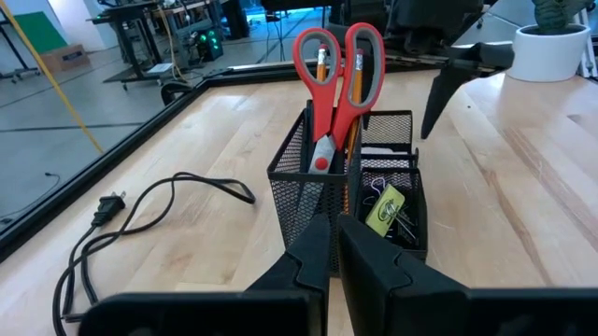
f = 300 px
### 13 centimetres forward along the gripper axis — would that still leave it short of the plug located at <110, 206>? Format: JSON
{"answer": true}

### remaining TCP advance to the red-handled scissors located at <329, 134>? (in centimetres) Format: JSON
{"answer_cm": 12.7}

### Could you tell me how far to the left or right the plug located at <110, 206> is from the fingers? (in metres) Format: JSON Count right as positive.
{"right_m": -0.232}

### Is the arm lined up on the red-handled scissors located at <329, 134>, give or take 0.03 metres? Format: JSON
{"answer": true}

